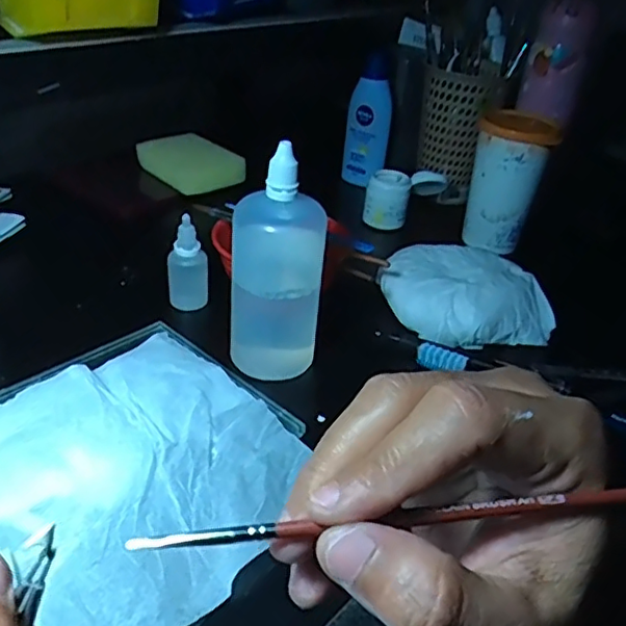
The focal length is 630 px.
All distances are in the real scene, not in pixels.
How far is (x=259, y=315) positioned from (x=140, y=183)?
332mm

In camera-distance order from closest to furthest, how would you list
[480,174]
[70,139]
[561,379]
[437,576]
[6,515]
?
[437,576] < [6,515] < [561,379] < [480,174] < [70,139]

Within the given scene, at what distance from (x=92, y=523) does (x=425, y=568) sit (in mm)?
212

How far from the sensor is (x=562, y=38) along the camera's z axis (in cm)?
62.1

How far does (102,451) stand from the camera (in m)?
0.340

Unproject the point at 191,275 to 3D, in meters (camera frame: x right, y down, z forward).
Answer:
(-0.095, -0.030, 0.495)

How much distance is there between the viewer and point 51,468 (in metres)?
0.329

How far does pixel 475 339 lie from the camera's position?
47.6cm

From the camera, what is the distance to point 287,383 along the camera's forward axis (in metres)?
0.443

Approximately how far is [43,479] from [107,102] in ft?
1.734

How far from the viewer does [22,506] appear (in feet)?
1.021

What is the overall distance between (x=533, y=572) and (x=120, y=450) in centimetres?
23.5

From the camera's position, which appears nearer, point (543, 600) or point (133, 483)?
point (543, 600)

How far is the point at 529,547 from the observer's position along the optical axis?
177 millimetres

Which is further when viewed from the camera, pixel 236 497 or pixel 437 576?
pixel 236 497

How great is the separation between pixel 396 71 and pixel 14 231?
449 mm

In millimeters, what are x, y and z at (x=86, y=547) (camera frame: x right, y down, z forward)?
(-107, 111, 299)

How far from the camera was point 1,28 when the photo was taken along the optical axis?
1.453 feet

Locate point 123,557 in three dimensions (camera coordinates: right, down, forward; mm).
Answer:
(-90, 116, 298)

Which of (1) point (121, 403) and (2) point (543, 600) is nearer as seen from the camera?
(2) point (543, 600)

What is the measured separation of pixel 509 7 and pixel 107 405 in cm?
63.5

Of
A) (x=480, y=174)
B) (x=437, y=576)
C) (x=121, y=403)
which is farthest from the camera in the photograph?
(x=480, y=174)

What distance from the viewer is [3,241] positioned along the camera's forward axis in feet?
1.777
